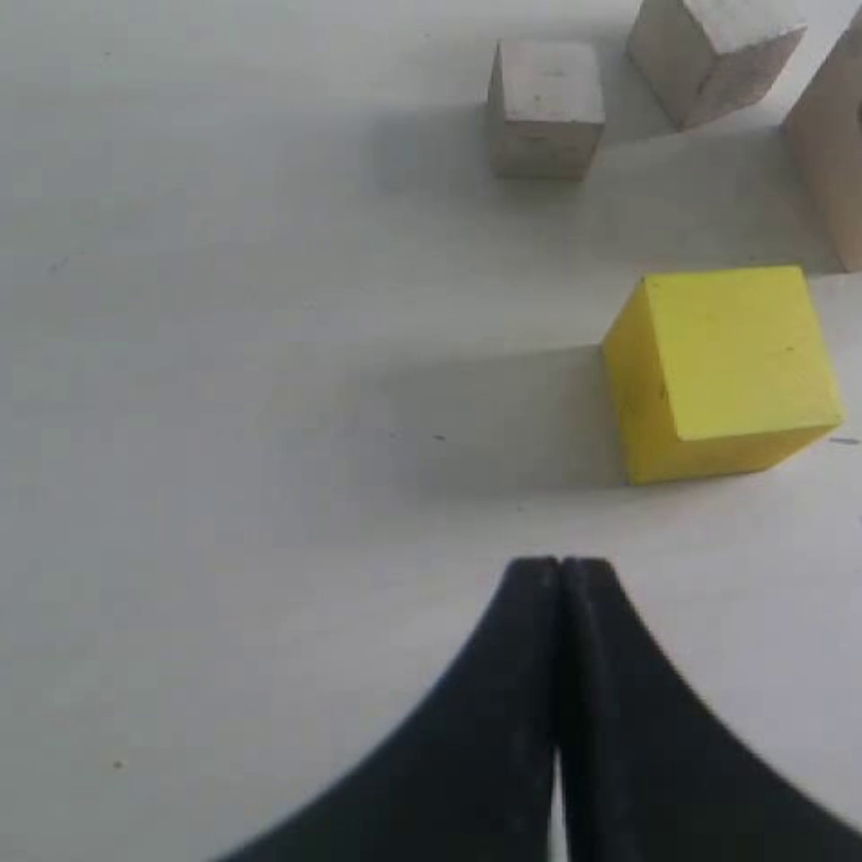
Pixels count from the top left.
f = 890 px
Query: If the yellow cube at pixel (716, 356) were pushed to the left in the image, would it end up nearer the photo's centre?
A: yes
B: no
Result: A
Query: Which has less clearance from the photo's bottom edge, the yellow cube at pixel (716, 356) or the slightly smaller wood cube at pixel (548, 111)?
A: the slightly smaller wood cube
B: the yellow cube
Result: B
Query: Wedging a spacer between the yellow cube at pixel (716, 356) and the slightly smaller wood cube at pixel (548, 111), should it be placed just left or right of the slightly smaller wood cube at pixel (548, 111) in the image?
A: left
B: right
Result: B
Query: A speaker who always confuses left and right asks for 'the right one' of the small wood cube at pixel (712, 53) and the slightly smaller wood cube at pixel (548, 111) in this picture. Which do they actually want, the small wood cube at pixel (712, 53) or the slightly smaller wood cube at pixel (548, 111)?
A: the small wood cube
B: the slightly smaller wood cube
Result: B
